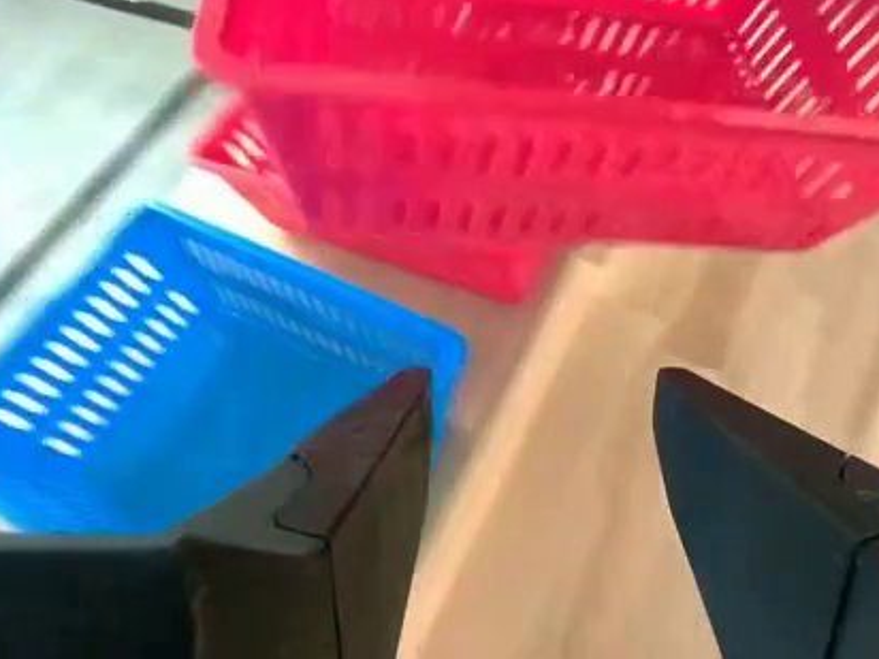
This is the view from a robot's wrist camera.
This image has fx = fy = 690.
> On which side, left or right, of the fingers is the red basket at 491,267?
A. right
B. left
B.
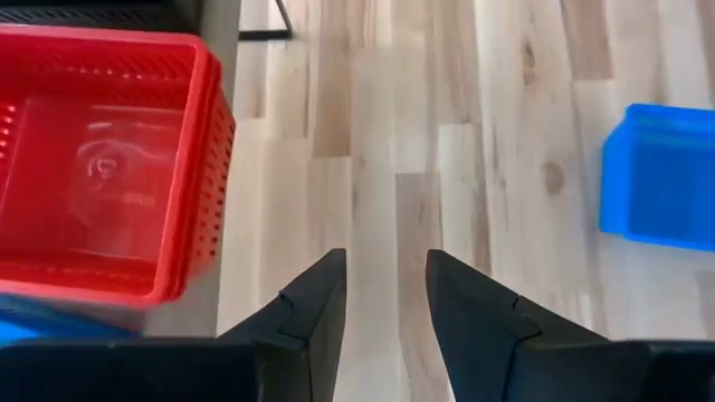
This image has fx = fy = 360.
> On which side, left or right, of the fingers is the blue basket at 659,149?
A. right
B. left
A.
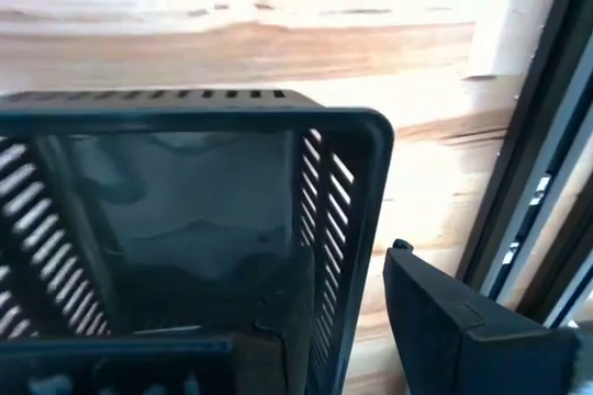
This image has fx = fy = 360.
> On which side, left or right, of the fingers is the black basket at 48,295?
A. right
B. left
B.
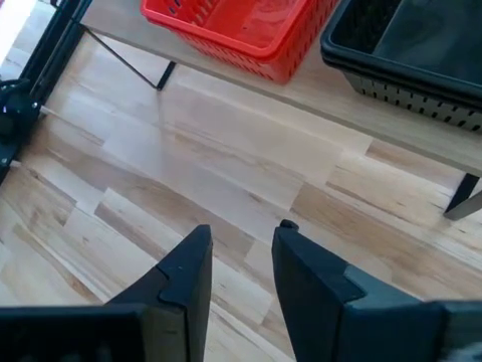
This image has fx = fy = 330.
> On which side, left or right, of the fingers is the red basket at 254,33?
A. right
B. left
A.
